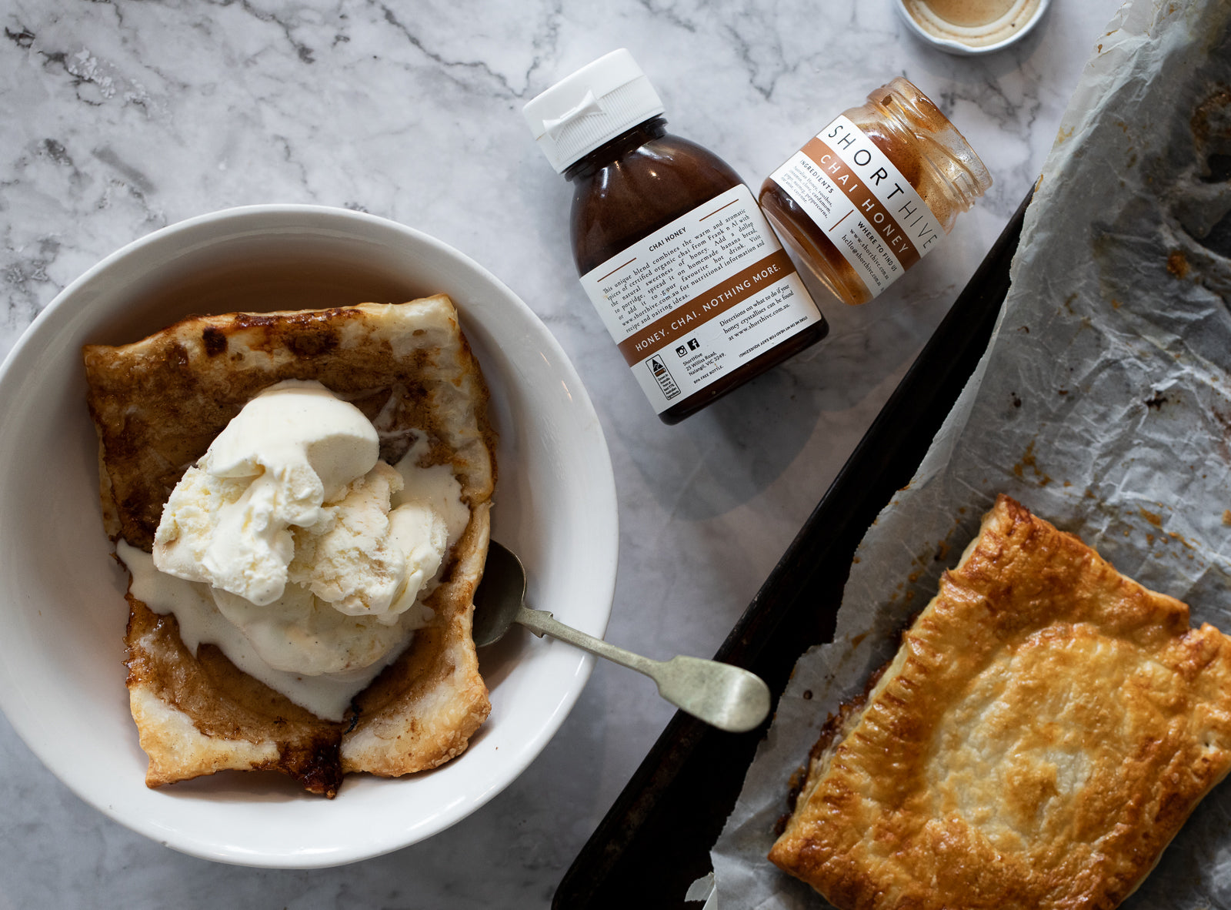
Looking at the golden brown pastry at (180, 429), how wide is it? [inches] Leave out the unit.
4.3
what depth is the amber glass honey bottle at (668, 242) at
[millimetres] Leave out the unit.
356
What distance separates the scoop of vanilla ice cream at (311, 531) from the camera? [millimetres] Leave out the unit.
330
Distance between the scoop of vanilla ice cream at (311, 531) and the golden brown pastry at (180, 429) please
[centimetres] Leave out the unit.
5.6
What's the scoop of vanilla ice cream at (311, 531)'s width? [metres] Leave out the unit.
0.078
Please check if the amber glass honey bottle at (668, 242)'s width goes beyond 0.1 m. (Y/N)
N
